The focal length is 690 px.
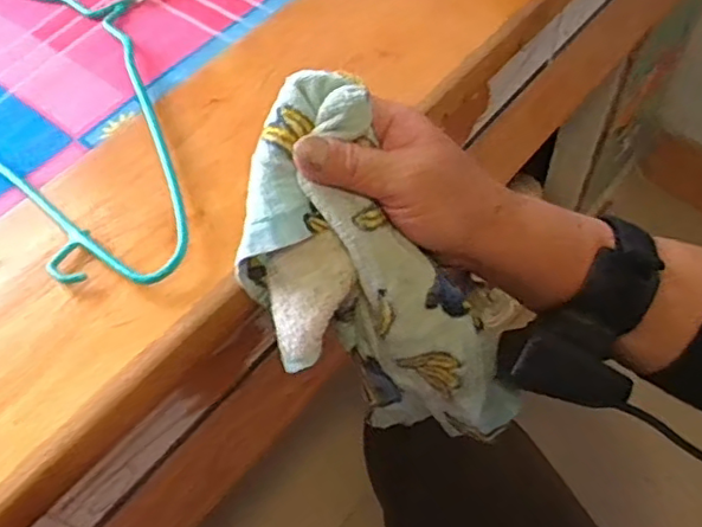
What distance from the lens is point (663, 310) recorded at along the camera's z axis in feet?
1.14

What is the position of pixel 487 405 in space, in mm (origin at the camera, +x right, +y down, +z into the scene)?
(74, 77, 371)

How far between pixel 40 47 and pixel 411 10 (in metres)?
0.26

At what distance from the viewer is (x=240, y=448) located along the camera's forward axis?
510mm

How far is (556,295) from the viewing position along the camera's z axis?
14.04 inches

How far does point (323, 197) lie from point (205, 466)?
256 mm

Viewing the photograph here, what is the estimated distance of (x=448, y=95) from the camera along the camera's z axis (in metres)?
0.43

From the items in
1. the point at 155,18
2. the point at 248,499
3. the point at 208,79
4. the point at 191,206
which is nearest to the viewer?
the point at 191,206

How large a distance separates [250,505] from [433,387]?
2.425 feet

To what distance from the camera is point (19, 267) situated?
36.7 cm

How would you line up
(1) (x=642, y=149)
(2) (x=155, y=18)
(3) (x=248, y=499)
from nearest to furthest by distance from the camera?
1. (2) (x=155, y=18)
2. (3) (x=248, y=499)
3. (1) (x=642, y=149)

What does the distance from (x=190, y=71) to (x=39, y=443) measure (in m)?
0.24

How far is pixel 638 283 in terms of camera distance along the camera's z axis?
0.34m

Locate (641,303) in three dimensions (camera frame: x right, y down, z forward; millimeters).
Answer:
(149, 21, 348)

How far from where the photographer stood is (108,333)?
0.34 m

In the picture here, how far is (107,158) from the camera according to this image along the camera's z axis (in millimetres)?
410

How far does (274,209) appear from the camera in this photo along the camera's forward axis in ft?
1.06

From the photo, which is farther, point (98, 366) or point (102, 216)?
point (102, 216)

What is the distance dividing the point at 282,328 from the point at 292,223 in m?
0.06

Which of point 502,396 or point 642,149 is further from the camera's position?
point 642,149

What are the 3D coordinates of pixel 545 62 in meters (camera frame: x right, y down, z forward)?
(0.166, -0.172, 0.581)

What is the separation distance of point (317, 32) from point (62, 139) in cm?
17.4

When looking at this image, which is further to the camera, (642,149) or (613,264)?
(642,149)
